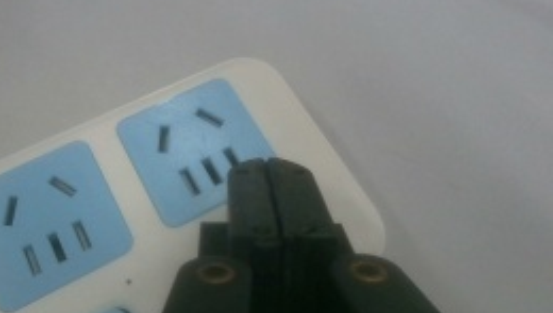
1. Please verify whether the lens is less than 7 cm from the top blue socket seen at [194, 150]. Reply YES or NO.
NO
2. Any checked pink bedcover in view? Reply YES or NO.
NO
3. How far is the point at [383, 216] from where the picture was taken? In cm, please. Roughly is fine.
15 cm
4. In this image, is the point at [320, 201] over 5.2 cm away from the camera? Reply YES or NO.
YES
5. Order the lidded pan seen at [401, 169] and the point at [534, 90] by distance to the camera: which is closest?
I'd need a view that shows the lidded pan, and this one doesn't.
